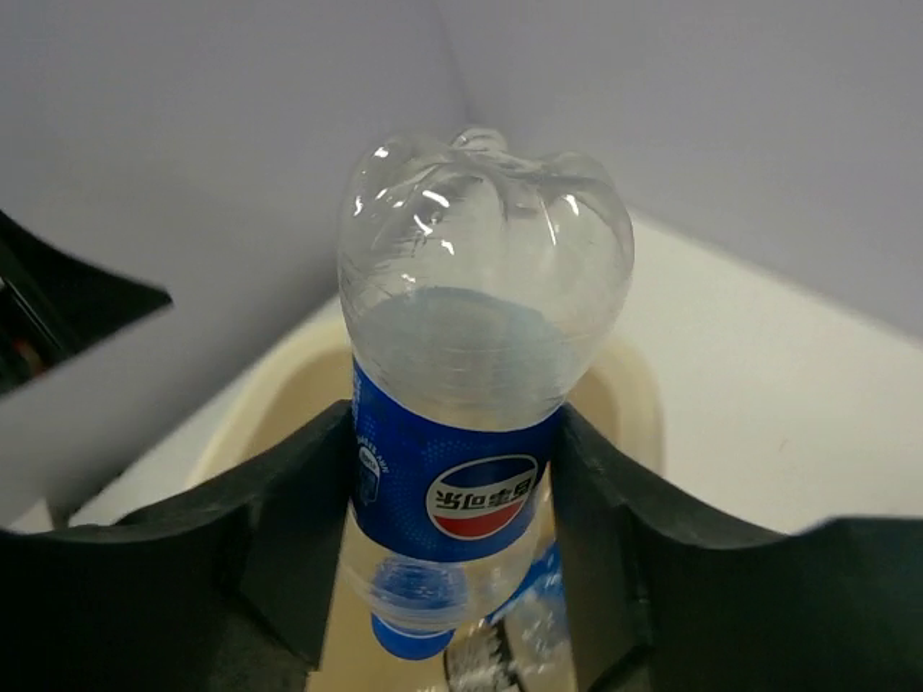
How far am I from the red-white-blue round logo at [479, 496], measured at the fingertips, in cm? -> approx. 3.0cm
